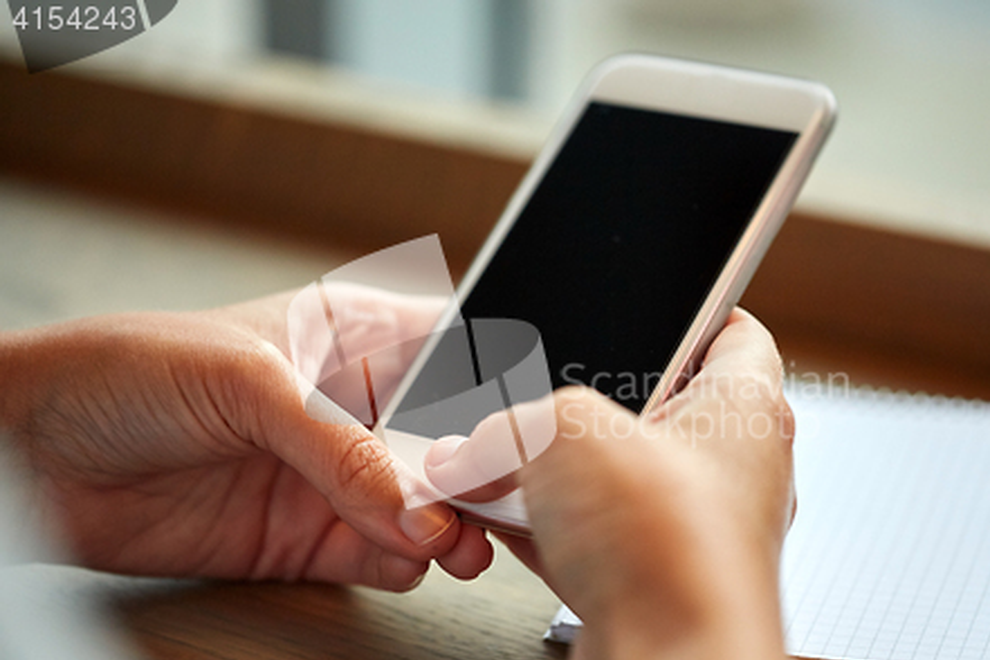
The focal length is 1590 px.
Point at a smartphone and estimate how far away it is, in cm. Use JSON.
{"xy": [629, 239], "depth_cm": 47.0}
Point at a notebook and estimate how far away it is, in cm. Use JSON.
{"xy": [930, 539], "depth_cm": 44.7}
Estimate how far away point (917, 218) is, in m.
0.56
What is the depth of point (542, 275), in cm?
46.8
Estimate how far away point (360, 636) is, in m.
0.41
